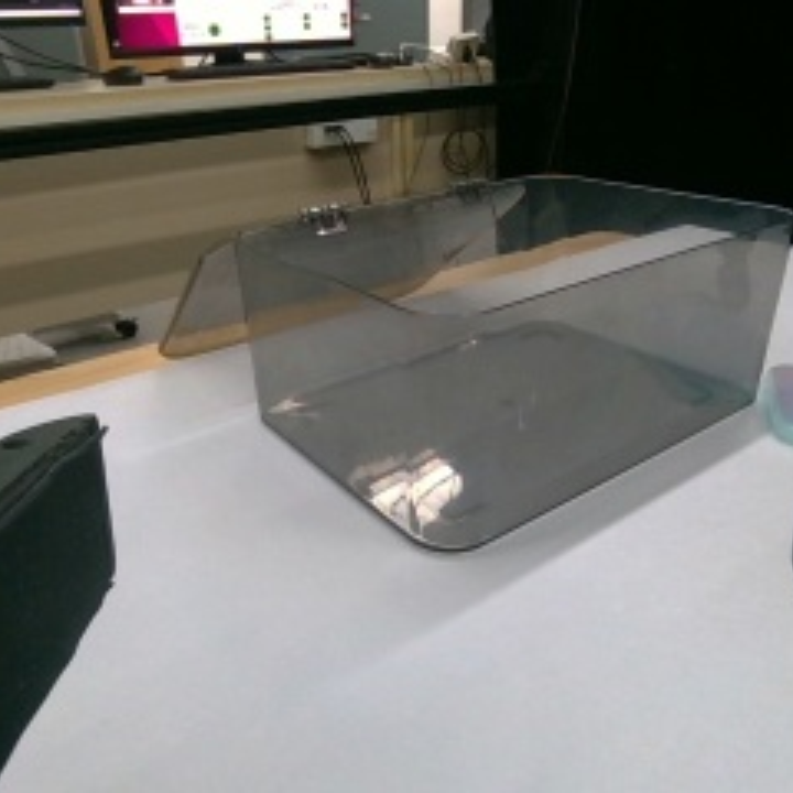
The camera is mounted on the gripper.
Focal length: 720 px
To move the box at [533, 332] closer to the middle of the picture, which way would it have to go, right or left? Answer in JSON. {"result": "left"}
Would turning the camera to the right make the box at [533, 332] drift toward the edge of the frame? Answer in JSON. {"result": "no"}
